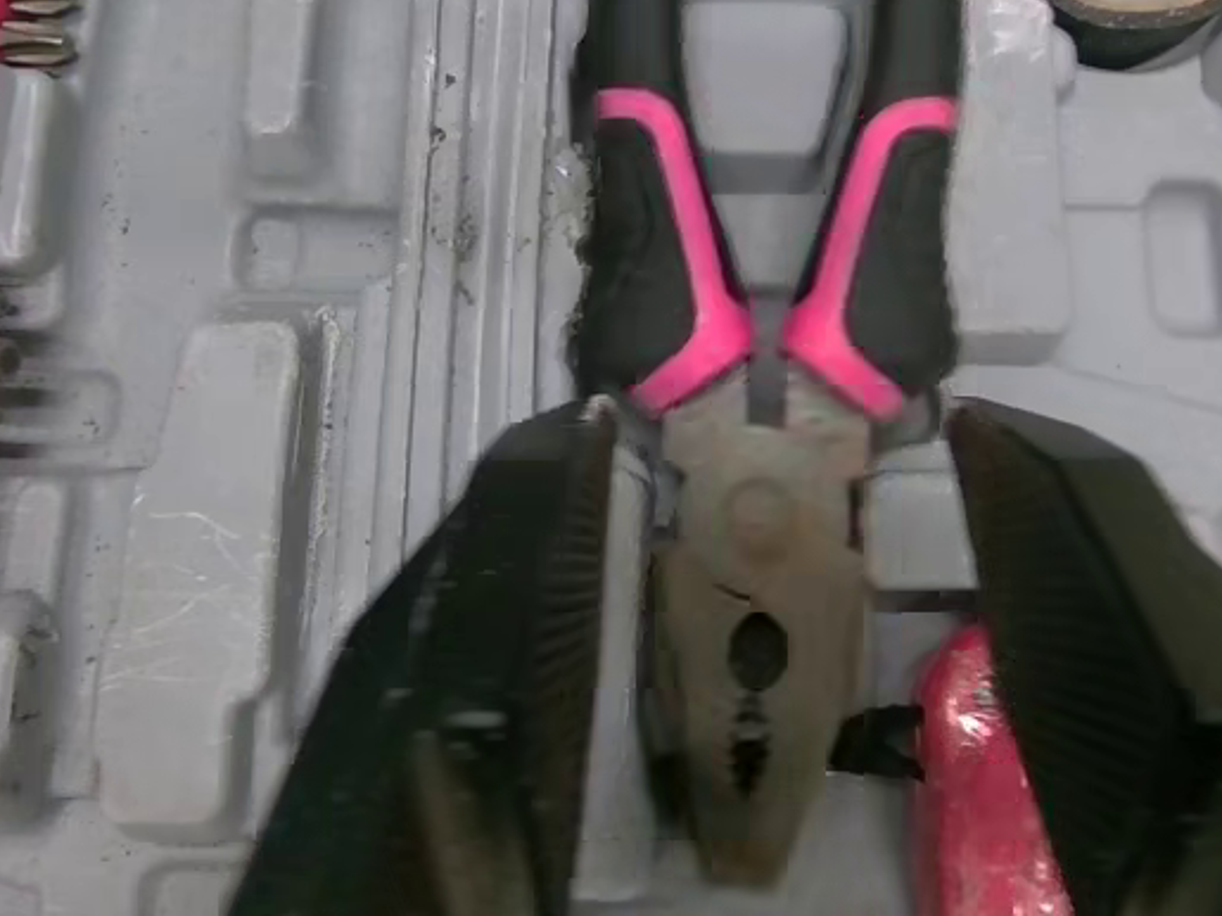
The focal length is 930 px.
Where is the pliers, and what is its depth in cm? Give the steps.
Pixel: (762, 570)
Edge pixels: (575, 326), (952, 332)
Apparent span = sqrt((952 - 575)^2 + (332 - 326)^2) = 377 px
Physical span: about 4.9 cm
Depth = focal length * physical span / apparent span = 930 * 4.9 / 377 = 12.1 cm
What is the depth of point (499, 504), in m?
0.082
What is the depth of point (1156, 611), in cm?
6.4
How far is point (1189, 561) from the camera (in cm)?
6.9
